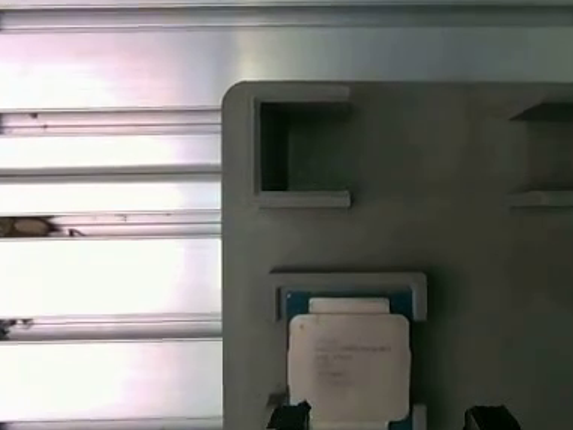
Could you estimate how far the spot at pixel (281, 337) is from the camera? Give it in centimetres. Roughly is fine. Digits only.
22
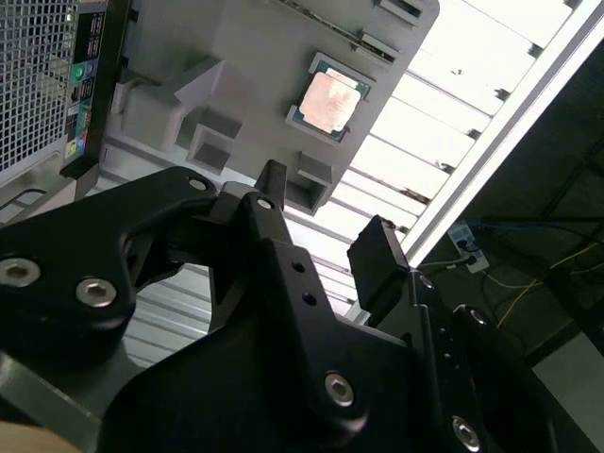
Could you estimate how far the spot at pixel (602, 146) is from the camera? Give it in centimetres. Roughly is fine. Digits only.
115
